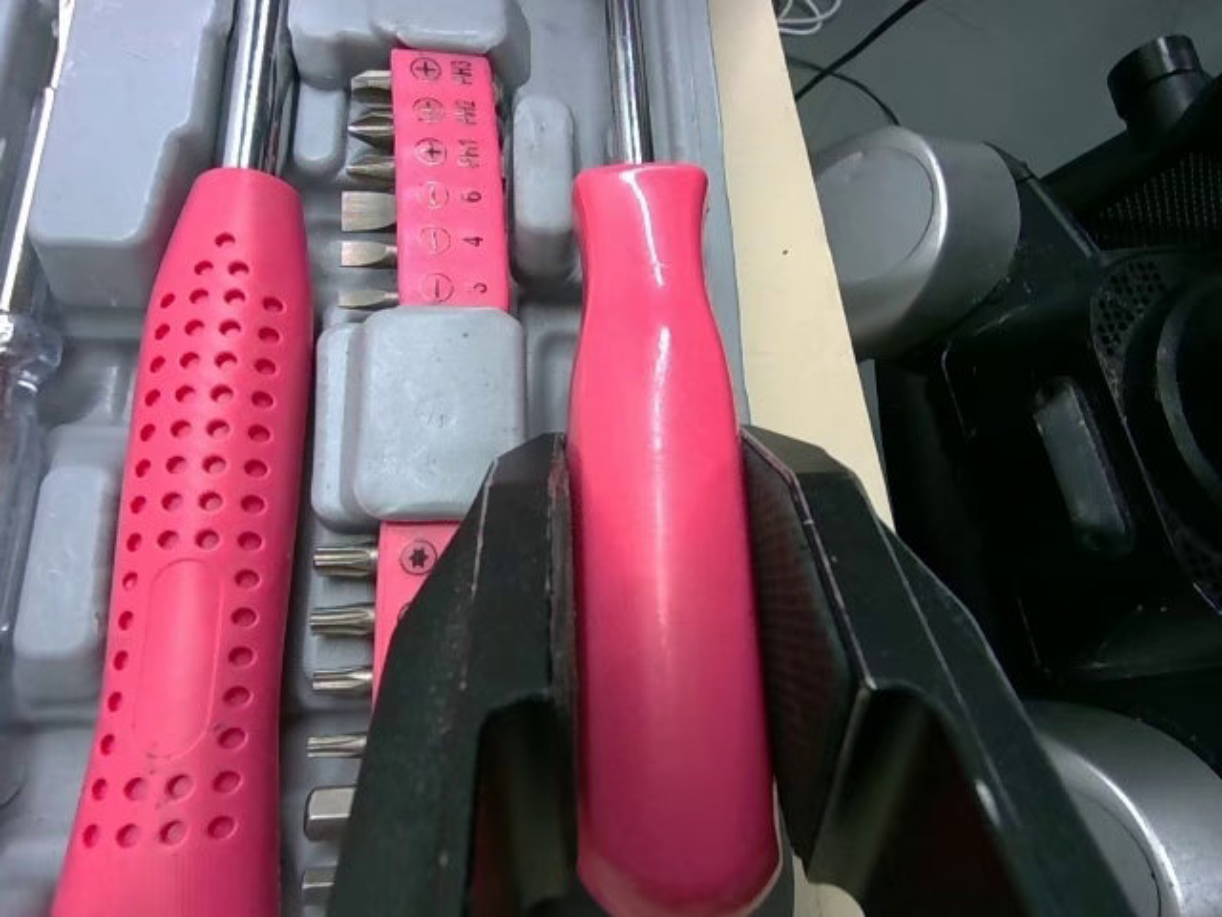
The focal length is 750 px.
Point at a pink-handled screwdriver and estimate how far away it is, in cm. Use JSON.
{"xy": [676, 826], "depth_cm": 6.9}
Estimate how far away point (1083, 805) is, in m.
0.232
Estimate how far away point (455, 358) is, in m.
0.100
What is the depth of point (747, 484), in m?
0.087
